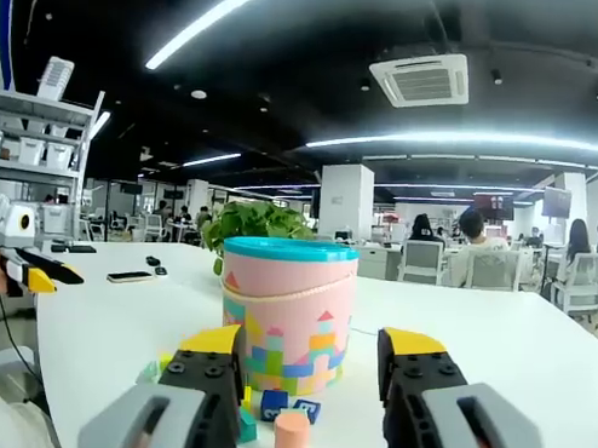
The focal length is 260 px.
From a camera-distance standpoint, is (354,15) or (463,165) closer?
(354,15)

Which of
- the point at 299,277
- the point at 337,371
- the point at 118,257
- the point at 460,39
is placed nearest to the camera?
the point at 299,277

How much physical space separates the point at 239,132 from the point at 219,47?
2137 millimetres

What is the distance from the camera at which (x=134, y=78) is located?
98.50 inches

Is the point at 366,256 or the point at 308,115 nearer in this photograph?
the point at 366,256

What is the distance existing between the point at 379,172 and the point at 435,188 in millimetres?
1457

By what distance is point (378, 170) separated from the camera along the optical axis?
5.787 m

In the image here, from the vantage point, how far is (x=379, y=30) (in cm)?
173.5

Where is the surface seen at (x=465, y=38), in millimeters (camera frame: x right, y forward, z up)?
(1551, 1498, 1716)

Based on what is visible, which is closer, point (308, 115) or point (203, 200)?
point (308, 115)

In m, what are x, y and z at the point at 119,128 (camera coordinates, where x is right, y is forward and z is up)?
(-3.694, 3.981, 1.907)

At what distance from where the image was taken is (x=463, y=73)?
1706mm

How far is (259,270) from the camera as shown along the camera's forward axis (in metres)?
0.289

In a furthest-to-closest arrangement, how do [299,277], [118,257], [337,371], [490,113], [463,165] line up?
[463,165] → [490,113] → [118,257] → [337,371] → [299,277]

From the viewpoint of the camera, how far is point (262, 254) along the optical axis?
288 mm

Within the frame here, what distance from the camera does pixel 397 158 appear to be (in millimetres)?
5062

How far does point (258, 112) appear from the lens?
11.912 feet

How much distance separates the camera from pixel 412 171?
220.87 inches

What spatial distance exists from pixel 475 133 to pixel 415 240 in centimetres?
221.9

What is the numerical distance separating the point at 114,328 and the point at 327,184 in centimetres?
517.6

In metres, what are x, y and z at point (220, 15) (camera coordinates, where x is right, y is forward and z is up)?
(-0.649, 1.482, 1.699)

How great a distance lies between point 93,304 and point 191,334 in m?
0.284

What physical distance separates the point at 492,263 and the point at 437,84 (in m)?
1.833
